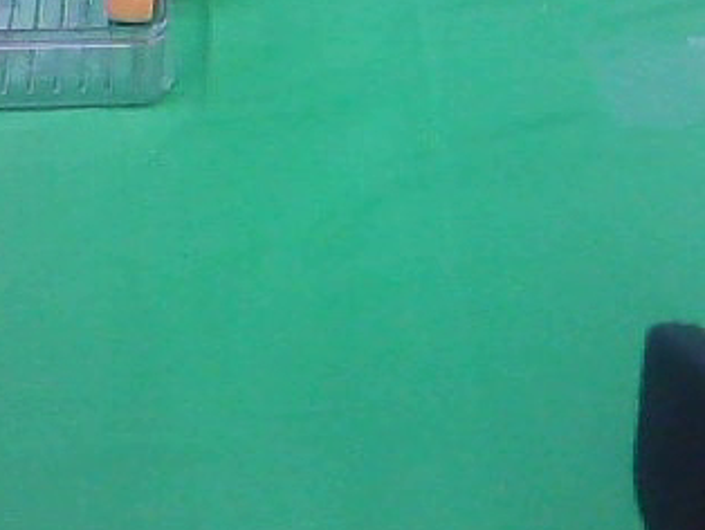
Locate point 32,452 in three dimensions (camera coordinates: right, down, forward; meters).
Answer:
(-0.103, 0.060, 0.363)

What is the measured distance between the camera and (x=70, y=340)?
0.385 metres

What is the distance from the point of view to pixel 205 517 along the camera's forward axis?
0.358 metres

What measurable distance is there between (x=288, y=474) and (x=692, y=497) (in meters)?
0.262

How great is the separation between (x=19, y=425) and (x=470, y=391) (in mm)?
149

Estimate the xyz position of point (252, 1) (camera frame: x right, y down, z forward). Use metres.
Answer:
(-0.043, -0.115, 0.479)

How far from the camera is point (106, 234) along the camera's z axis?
16.12 inches

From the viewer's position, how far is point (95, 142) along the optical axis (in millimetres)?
431

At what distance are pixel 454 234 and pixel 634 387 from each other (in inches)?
3.17

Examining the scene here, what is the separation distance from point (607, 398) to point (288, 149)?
147 mm

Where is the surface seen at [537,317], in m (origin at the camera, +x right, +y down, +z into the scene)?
(0.064, 0.018, 0.406)

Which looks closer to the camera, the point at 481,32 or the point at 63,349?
the point at 63,349

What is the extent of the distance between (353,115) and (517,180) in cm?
6.9

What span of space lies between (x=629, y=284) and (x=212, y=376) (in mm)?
153

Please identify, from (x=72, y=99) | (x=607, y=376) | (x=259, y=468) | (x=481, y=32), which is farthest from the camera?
(x=481, y=32)

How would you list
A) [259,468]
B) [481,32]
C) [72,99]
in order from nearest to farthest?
[259,468], [72,99], [481,32]

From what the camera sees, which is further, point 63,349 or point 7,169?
point 7,169

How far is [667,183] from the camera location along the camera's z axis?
44.3cm

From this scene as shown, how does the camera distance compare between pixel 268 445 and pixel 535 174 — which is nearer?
pixel 268 445

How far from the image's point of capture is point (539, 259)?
0.419 meters

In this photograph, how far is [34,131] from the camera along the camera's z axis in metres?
0.432

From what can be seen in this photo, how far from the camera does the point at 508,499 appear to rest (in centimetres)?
37.0

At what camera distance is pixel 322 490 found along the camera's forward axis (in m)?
0.366
